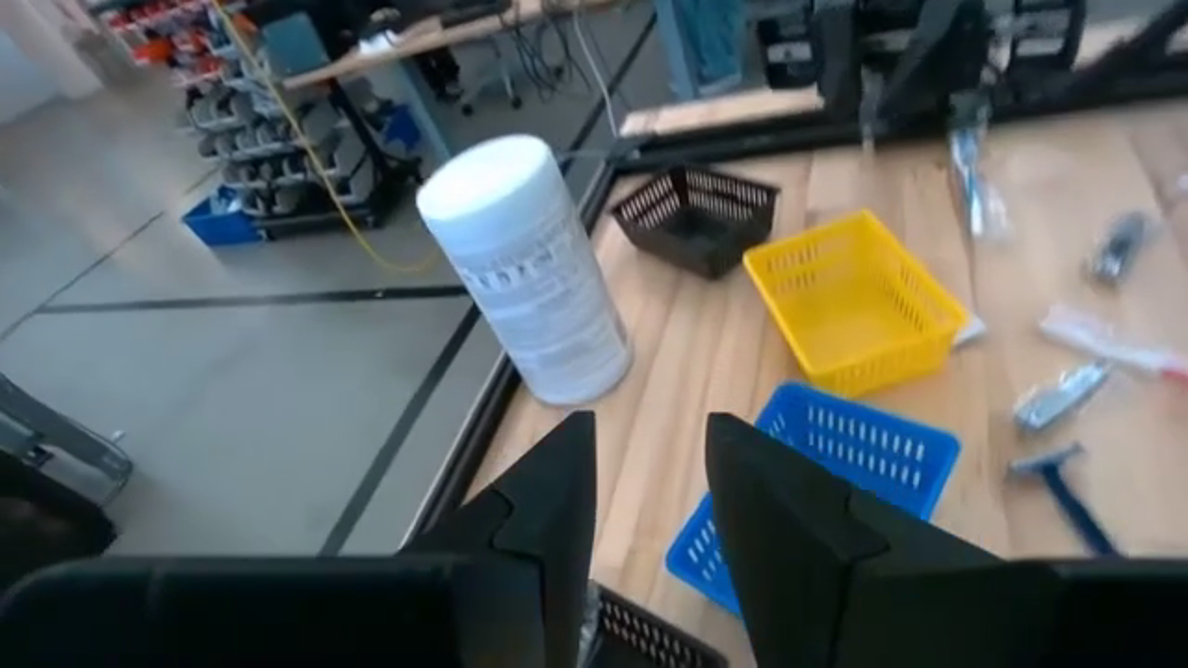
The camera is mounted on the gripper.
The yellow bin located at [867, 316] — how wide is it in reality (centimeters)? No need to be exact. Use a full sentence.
The yellow bin located at [867, 316] has a width of 12 centimeters.

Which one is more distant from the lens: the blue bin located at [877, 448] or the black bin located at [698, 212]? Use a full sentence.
Comparing the black bin located at [698, 212] and the blue bin located at [877, 448], the more distant object is the black bin.

